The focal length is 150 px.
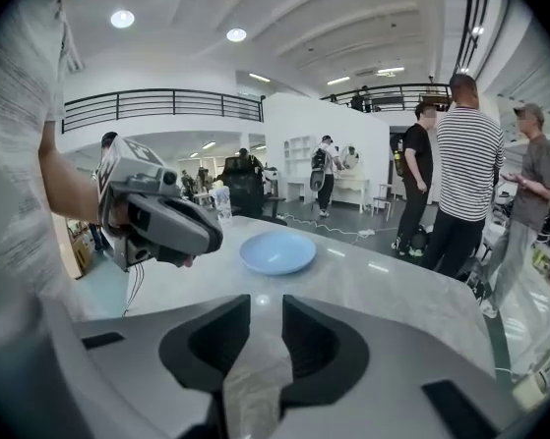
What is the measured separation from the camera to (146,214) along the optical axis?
0.357 ft

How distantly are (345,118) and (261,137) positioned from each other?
122.91 inches

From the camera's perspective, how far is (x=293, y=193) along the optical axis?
14.899ft

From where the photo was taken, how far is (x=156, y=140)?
3.306 metres

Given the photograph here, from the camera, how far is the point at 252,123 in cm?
457.3

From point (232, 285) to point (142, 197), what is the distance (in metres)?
0.313

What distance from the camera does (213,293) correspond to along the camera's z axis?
329 millimetres

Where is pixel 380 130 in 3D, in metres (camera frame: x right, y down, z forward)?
(2.412, -2.042, 2.702)

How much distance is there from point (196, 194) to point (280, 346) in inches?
191.68

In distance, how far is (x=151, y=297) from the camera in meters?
0.292

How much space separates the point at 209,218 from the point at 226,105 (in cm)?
535.4

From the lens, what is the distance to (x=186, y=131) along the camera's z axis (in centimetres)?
329.2

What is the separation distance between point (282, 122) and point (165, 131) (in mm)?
3414

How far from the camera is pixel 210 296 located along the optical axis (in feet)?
1.049

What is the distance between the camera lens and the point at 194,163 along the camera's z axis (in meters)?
5.574

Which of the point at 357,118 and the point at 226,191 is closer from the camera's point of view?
the point at 226,191

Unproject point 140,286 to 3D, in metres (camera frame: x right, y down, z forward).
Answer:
(-0.401, 0.200, 0.321)

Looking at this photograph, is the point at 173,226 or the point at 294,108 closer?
the point at 173,226

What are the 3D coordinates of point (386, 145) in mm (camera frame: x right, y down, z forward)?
(2500, -1656, 2708)

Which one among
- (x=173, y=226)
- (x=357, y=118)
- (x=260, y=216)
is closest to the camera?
(x=173, y=226)

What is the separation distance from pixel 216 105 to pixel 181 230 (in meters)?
5.388

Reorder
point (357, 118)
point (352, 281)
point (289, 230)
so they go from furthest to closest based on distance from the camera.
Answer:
point (357, 118)
point (289, 230)
point (352, 281)

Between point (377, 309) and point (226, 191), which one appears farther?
point (226, 191)
